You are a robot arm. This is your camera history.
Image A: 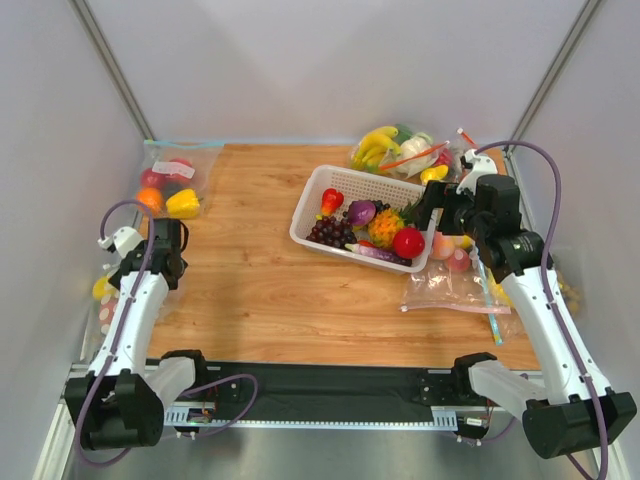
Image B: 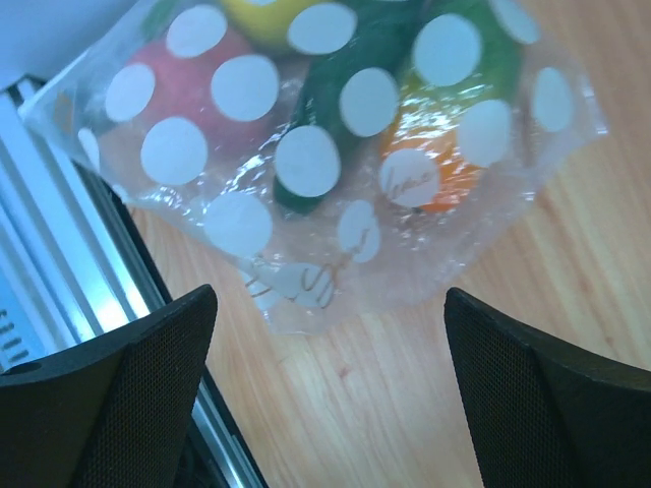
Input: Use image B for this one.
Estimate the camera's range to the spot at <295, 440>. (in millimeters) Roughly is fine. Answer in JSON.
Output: {"estimate_mm": 277}
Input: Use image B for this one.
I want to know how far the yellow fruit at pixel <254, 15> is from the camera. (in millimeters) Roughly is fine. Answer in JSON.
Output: {"estimate_mm": 177}
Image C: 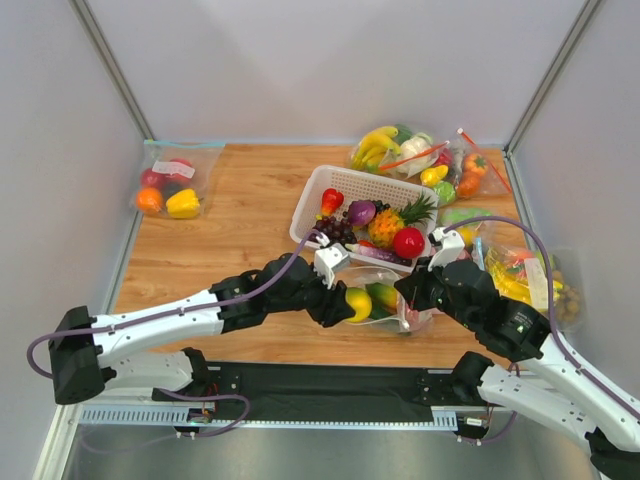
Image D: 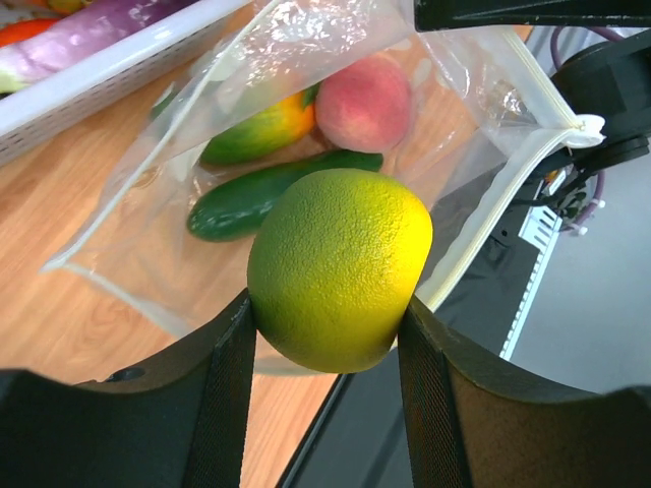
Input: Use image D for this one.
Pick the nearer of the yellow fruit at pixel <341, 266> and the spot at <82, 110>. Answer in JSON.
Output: {"estimate": "yellow fruit at pixel <341, 266>"}
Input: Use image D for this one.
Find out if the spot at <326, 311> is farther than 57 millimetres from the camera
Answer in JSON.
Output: {"estimate": true}
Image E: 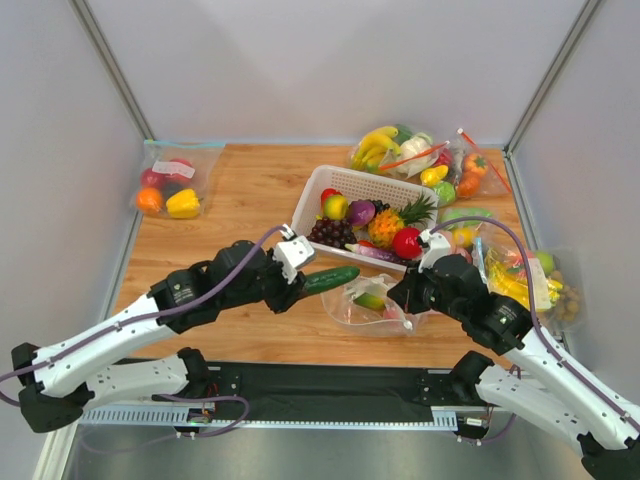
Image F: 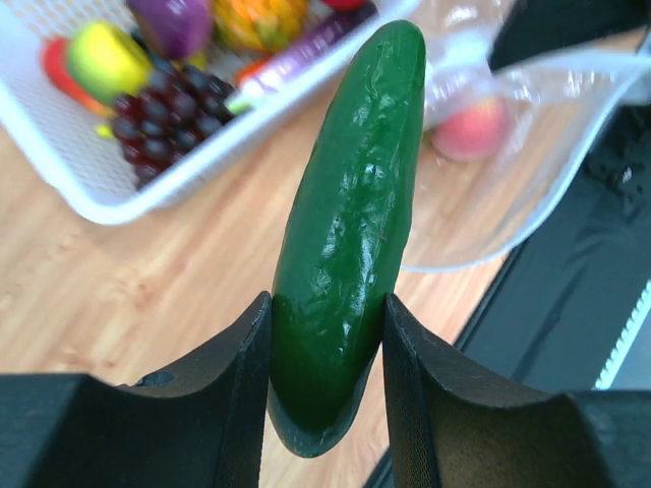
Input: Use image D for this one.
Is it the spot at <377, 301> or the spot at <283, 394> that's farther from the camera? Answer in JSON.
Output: {"estimate": "spot at <283, 394>"}
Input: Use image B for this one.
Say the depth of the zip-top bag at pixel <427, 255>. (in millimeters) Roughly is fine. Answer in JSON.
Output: {"estimate_mm": 253}
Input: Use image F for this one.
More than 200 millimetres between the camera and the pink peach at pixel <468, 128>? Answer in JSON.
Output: {"estimate": true}
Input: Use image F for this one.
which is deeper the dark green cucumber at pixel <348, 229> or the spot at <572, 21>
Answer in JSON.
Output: {"estimate": "spot at <572, 21>"}
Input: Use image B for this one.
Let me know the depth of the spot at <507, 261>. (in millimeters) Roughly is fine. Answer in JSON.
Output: {"estimate_mm": 247}
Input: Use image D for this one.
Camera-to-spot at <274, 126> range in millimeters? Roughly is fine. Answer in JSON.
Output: {"estimate_mm": 278}
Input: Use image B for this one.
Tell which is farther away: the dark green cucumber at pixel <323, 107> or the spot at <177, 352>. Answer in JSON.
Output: {"estimate": "dark green cucumber at pixel <323, 107>"}
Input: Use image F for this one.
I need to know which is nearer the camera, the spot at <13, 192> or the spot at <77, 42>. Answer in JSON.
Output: {"estimate": "spot at <77, 42>"}
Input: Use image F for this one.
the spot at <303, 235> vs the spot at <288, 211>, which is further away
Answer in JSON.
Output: {"estimate": "spot at <288, 211>"}
